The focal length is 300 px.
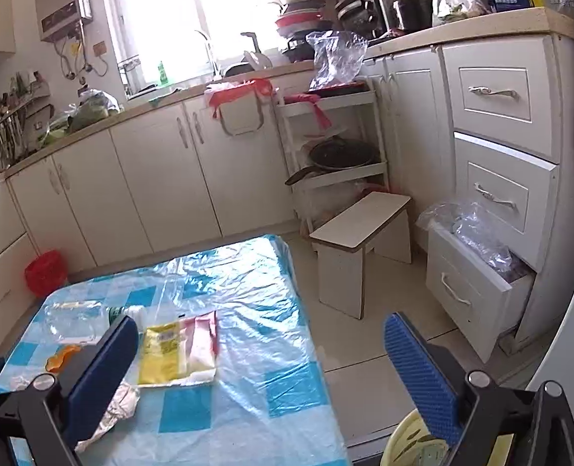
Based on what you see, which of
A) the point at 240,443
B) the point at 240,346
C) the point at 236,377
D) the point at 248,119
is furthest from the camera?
the point at 248,119

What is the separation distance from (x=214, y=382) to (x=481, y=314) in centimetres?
56.4

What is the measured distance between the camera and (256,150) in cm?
126.8

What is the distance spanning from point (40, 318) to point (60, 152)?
1097 millimetres

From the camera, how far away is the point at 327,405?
23.2 cm

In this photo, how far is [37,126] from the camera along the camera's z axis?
1334 millimetres

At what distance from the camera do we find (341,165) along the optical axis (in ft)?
3.70

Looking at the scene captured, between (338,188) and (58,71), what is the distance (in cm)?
188.6

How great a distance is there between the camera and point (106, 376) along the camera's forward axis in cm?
7.4

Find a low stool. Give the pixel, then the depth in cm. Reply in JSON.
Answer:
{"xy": [365, 233], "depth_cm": 83.4}

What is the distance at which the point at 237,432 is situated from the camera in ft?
0.72

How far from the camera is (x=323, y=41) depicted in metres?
0.93

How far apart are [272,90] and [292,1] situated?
0.74 m

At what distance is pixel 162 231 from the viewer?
4.523 ft

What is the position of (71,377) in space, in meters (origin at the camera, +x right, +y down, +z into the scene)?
(-0.060, 0.041, 0.062)

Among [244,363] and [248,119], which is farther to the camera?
[248,119]

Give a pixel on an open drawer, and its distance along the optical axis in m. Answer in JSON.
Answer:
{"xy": [479, 298], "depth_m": 0.549}

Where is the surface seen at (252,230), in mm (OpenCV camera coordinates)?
(-162, -12, 1430)

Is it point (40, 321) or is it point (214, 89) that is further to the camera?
point (214, 89)
